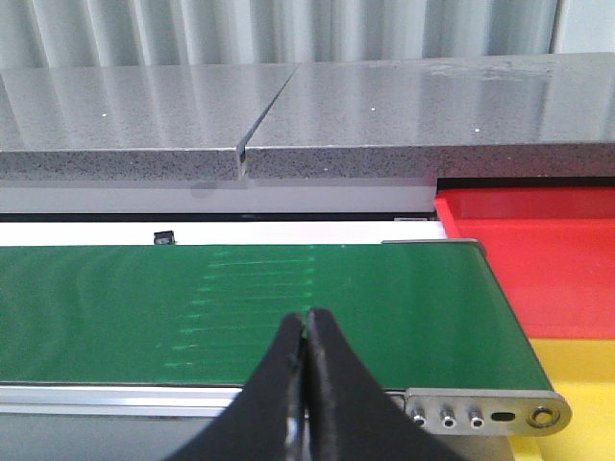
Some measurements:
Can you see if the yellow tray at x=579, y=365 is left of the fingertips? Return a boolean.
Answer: false
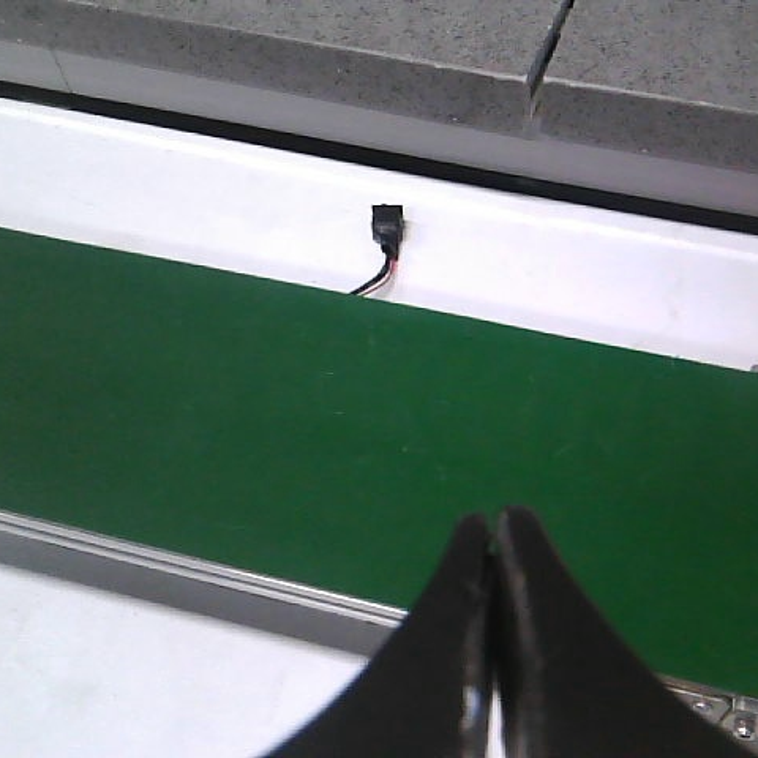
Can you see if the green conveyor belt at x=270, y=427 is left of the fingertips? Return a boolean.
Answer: true
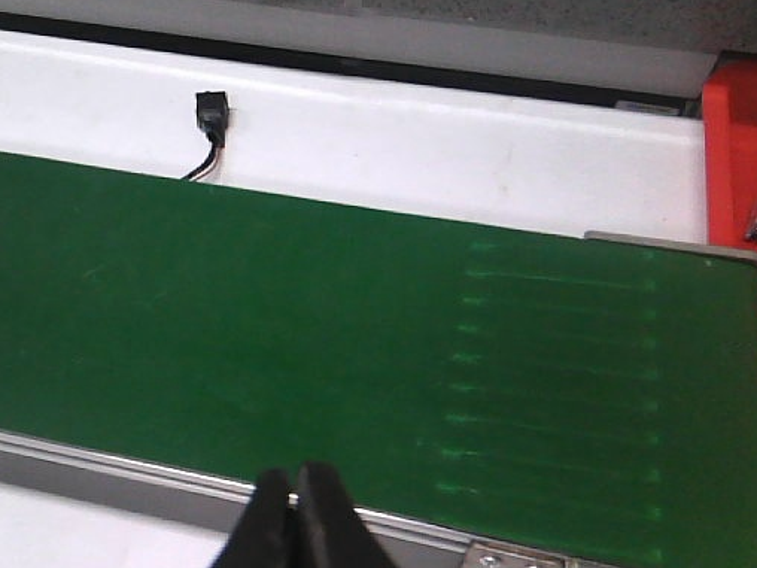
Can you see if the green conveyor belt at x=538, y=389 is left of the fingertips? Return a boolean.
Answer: false
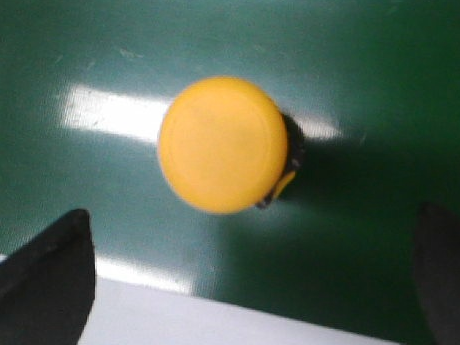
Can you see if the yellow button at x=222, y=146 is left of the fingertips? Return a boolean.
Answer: true
